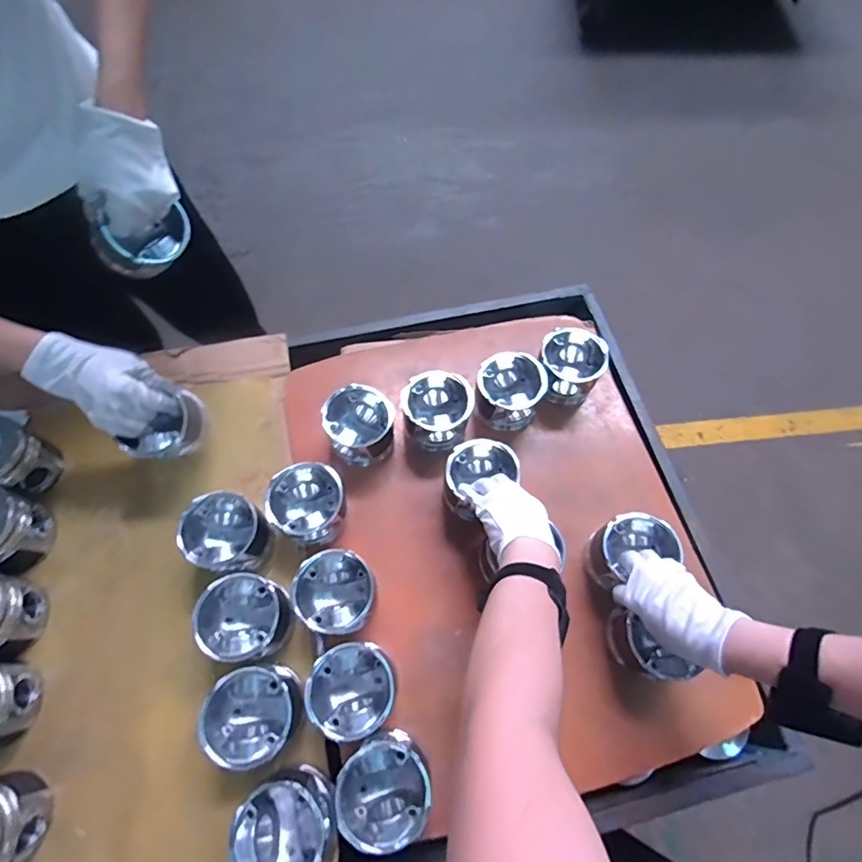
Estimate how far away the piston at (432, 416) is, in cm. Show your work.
Edges: (436, 370), (436, 452)
Actual span ≈ 12.0 cm
Span in pixels = 452 − 370 = 82 px
Focal length ≈ 490 px
Distance = focal length × actual span ÷ span in pixels = 490 × 12.0 ÷ 82 = 71.7 cm
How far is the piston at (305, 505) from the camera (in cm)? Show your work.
Edges: (306, 462), (306, 547)
Actual span ≈ 11.5 cm
Span in pixels = 547 − 462 = 85 px
Distance = focal length × actual span ÷ span in pixels = 490 × 11.5 ÷ 85 = 66.3 cm
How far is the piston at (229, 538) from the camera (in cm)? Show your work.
Edges: (176, 533), (271, 533)
Actual span ≈ 12.5 cm
Span in pixels = 271 − 176 = 95 px
Distance = focal length × actual span ÷ span in pixels = 490 × 12.5 ÷ 95 = 64.5 cm
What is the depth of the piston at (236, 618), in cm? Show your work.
Edges: (192, 618), (294, 618)
Actual span ≈ 12.3 cm
Span in pixels = 294 − 192 = 102 px
Distance = focal length × actual span ÷ span in pixels = 490 × 12.3 ÷ 102 = 59.1 cm
